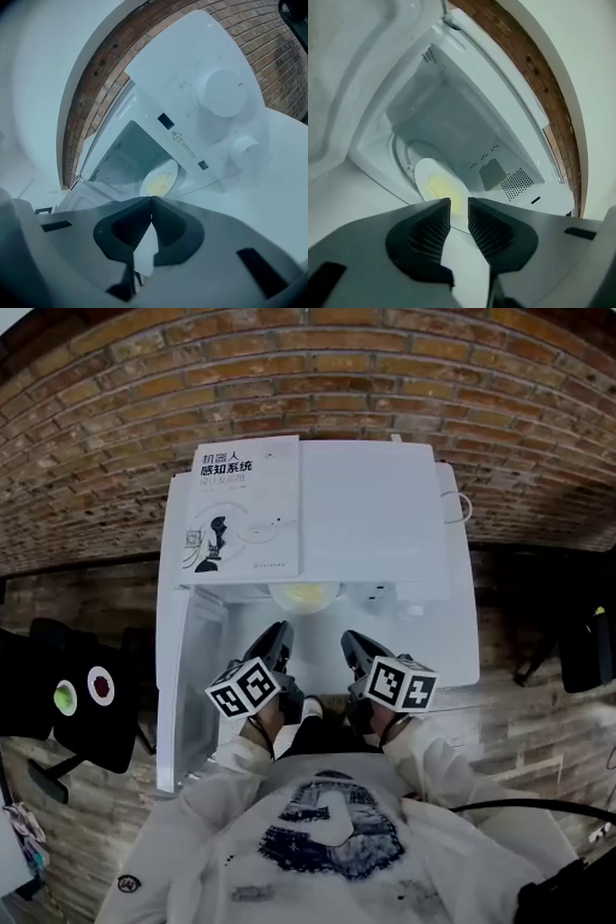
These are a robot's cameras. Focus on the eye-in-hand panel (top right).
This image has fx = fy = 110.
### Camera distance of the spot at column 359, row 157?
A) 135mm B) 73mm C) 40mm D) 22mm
A) 135mm

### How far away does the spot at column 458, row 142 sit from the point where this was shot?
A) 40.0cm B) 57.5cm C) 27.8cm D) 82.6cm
A) 40.0cm

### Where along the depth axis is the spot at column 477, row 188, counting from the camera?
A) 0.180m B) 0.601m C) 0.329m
C) 0.329m

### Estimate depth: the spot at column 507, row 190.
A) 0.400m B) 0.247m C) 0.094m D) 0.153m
B) 0.247m

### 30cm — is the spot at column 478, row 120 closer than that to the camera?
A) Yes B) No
B) No

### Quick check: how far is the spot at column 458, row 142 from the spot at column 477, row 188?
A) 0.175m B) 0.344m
A) 0.175m

